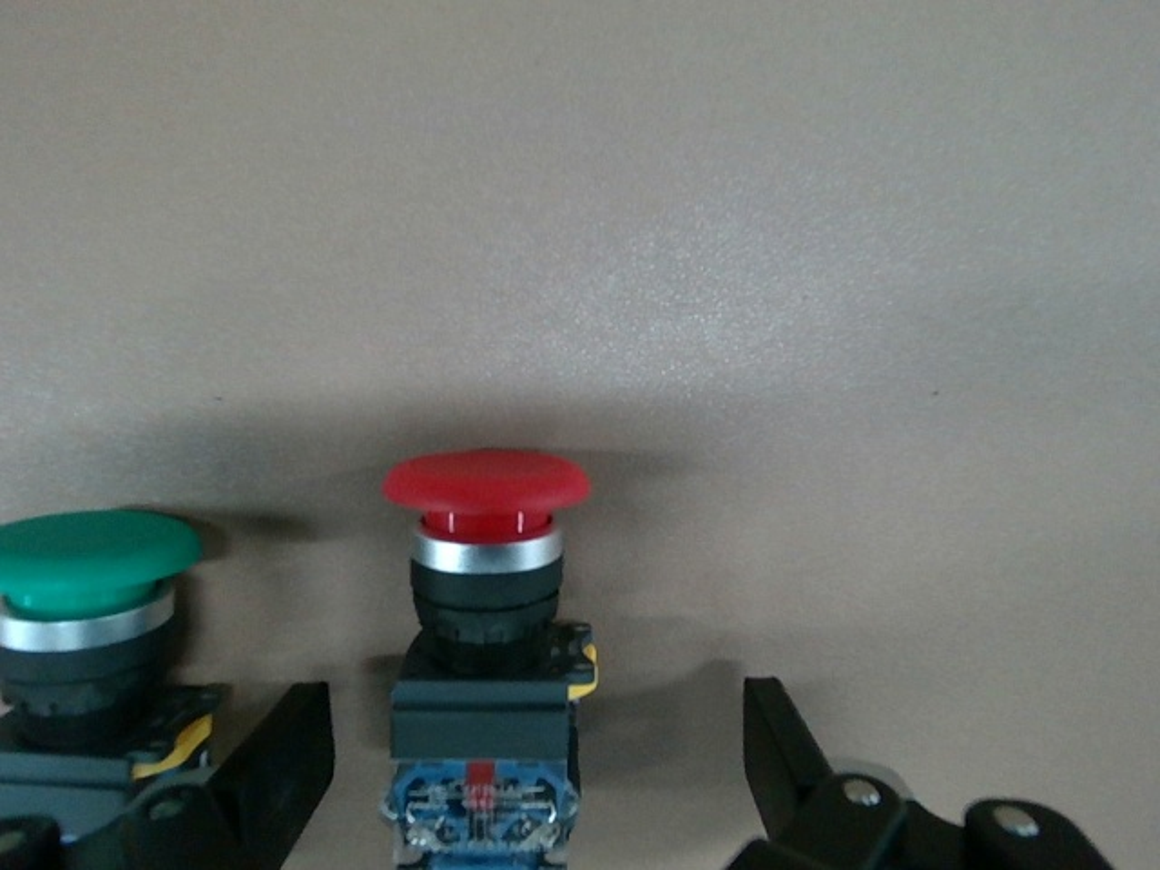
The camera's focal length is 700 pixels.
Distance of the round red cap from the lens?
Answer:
134 mm
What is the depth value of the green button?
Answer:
132 mm
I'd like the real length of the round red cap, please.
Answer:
40 mm
